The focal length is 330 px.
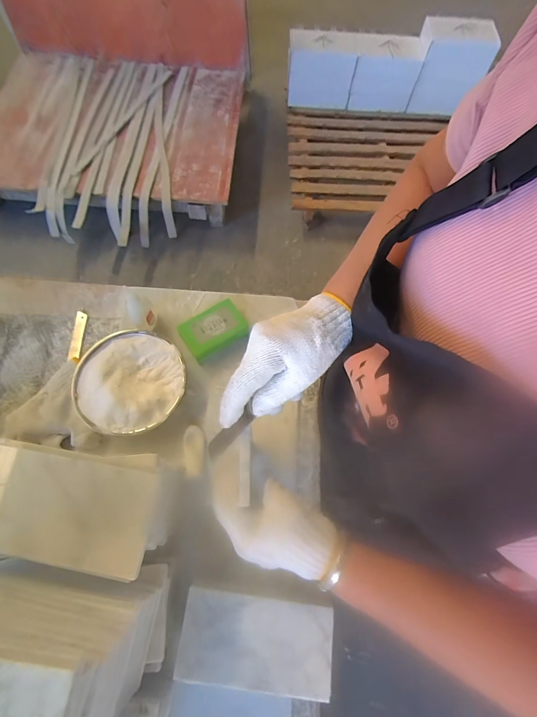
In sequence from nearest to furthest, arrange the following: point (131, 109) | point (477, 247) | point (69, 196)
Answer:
point (477, 247), point (69, 196), point (131, 109)

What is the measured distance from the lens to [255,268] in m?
1.69

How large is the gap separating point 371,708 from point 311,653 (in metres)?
0.99

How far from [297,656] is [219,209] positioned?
164.0 centimetres

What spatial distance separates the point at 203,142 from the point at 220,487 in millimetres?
1863

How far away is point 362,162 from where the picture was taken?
1.76 metres

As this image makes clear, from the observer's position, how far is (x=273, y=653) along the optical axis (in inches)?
13.18

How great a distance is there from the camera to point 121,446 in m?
0.45

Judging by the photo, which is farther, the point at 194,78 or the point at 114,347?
the point at 194,78

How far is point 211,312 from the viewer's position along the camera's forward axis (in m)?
0.51

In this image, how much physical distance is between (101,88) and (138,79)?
0.668 feet

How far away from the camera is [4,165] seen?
62.17 inches

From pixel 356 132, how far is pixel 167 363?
198.6cm

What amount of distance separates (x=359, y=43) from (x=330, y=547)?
2380mm

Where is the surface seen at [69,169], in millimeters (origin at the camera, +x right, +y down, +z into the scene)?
(-857, -813, 1437)

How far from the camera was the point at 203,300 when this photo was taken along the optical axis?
1.822ft

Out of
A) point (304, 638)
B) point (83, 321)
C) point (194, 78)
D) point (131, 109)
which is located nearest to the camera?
point (304, 638)

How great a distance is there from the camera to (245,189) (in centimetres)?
163.7

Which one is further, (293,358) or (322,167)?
(322,167)

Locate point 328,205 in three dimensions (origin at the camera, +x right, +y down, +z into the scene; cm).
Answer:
(30.3, -77.2, 167.8)

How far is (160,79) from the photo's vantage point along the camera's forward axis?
1.81m

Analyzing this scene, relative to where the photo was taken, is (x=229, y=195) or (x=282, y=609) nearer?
(x=282, y=609)

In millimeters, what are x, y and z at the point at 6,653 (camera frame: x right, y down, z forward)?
(-134, 152, 171)
